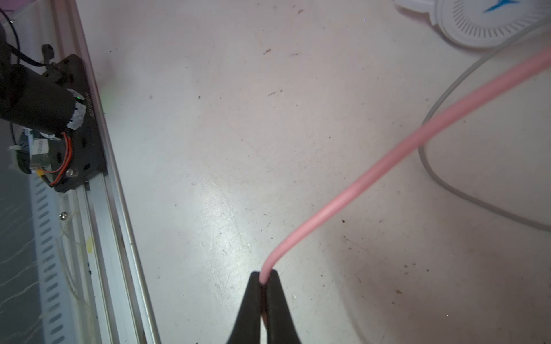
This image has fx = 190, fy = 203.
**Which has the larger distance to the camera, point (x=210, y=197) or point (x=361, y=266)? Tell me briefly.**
It's point (x=210, y=197).

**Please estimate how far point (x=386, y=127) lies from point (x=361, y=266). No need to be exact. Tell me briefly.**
Roughly 13 centimetres in a straight line.

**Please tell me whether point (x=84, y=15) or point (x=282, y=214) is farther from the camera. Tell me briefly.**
That's point (x=84, y=15).

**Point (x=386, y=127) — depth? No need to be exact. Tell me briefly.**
The camera is 19 centimetres from point (x=386, y=127).

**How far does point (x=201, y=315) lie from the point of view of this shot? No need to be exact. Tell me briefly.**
I'd estimate 19 centimetres.

